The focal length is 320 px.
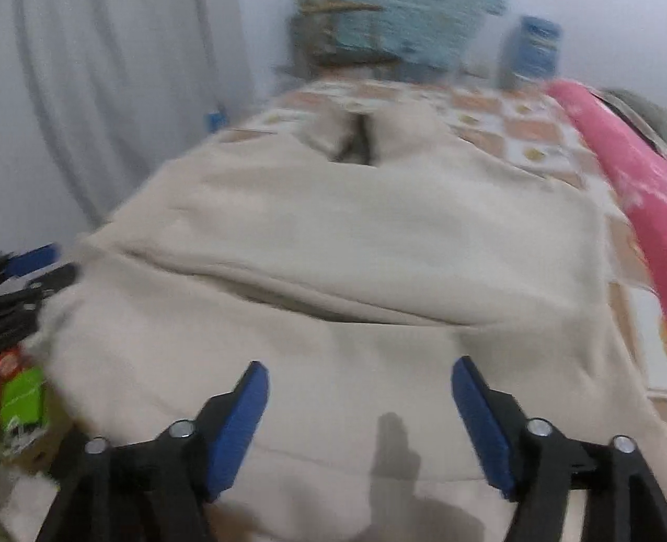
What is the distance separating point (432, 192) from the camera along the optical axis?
252mm

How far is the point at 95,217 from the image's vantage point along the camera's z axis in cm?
113.4

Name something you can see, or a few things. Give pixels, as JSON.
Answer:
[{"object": "green packet", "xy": [22, 400]}]

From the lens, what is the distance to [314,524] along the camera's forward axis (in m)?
0.11

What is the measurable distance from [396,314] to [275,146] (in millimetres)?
278

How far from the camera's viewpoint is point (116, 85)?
99.9 cm

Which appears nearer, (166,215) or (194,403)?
(194,403)

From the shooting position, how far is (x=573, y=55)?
1150 millimetres

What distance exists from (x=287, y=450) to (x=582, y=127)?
0.64 meters

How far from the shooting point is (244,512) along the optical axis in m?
0.12

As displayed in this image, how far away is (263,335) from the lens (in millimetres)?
181

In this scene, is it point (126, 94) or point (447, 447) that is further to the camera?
point (126, 94)

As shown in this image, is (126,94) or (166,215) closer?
(166,215)

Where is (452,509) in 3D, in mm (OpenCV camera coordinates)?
(51, 106, 107)

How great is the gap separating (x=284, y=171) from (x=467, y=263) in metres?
0.19

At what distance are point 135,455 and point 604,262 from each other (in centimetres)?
27.7

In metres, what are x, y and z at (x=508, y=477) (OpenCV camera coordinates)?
(0.041, 0.049, 0.056)

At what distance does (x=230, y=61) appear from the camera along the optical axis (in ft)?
5.06
